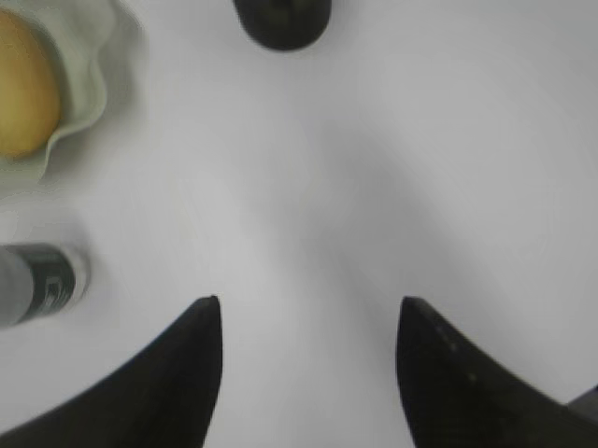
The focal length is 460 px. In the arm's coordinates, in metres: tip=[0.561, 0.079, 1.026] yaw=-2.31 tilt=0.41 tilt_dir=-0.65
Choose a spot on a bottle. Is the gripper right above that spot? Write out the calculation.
Bottle: pixel (44, 277)
Going straight down, the gripper lands at: (314, 263)
Error right in the image: about -0.181 m
Error up in the image: about -0.006 m
Image right, in the arm's axes = (cos(yaw), sin(yaw)) = (cos(-2.31), sin(-2.31)) = (-0.674, -0.739)
Image up, in the arm's axes = (-sin(yaw), cos(yaw)) = (0.739, -0.674)
Move = error right * image right + error up * image up = -0.181 * (-0.674, -0.739) + (-0.006) * (0.739, -0.674) = (0.118, 0.138) m
Goal = tip + move = (0.561, 0.079) + (0.118, 0.138) = (0.679, 0.217) m
Distance to move = sqrt(0.118^2 + 0.138^2) = 0.182 m
Lined up (within 0.02 m)? 0.182 >= 0.02, so no
